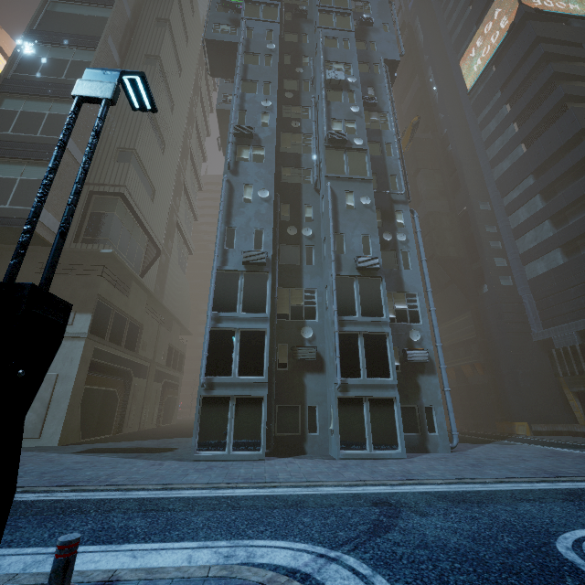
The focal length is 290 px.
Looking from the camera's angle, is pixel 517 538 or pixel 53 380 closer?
pixel 517 538

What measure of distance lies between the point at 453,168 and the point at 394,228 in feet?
76.3

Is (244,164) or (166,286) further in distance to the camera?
(166,286)

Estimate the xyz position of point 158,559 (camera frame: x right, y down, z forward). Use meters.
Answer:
(-1.98, 3.95, 4.32)

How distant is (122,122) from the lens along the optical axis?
24938mm

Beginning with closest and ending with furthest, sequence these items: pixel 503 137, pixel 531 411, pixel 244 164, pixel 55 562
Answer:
pixel 55 562
pixel 244 164
pixel 531 411
pixel 503 137

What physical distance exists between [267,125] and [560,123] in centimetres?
2565

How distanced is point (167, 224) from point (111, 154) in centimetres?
948

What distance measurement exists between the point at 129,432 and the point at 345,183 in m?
25.9

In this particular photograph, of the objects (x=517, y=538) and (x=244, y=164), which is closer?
(x=517, y=538)

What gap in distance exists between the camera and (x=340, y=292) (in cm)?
1526

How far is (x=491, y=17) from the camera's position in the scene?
34219mm

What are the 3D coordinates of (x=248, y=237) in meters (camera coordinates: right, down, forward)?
(-2.39, -2.98, 15.75)

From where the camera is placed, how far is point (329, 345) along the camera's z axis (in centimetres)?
1452

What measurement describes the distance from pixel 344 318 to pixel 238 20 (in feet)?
91.0

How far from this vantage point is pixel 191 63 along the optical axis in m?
39.2

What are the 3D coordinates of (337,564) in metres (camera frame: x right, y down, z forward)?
(0.65, 3.90, 4.20)

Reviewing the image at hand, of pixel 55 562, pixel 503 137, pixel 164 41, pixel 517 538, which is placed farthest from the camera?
pixel 503 137

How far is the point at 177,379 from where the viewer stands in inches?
1515

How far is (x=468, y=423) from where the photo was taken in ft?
95.7

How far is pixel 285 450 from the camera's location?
1356cm

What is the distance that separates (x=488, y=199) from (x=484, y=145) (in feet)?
23.9

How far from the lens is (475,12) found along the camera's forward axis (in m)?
36.4
